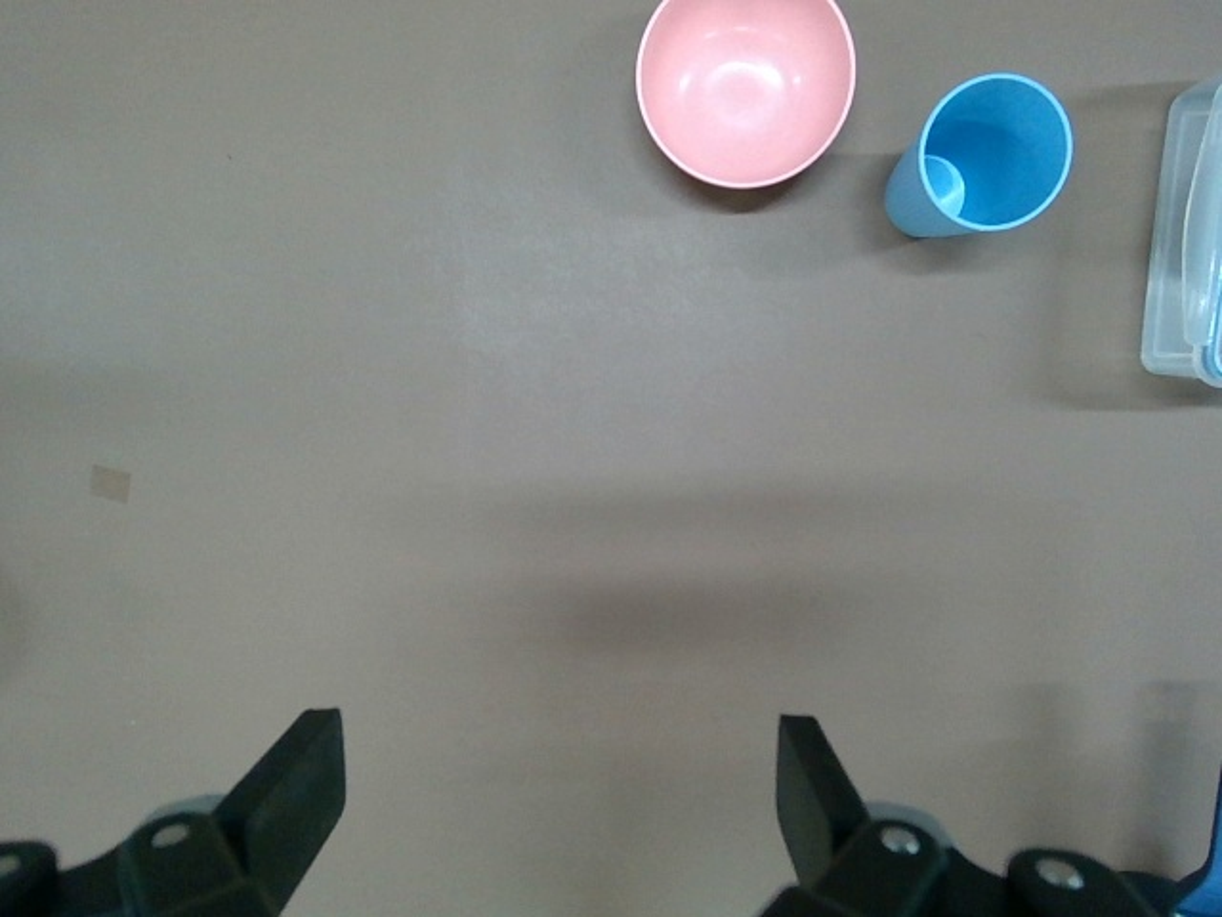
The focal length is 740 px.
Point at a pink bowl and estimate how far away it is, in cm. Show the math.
Position in the image: (745, 86)
Edge pixels: (638, 94), (852, 94)
Apparent span = 852 - 638 = 214 px
Real span ≈ 13.3 cm
Depth = focal length · real span / apparent span = 740 · 13.3 / 214 = 46.0 cm
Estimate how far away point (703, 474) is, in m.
0.542
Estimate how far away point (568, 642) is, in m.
0.563
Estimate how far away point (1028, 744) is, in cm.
56.0
